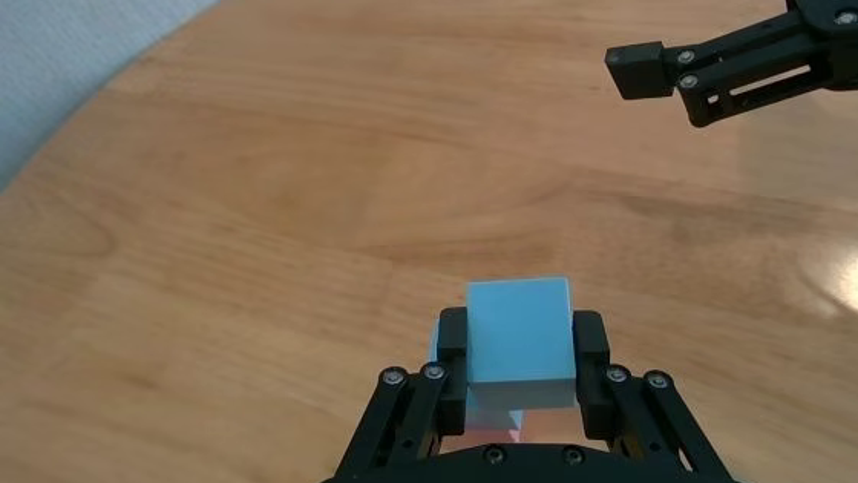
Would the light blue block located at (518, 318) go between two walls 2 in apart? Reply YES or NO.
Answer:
YES.
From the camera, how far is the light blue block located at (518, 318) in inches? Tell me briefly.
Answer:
It's about 6.6 in away.
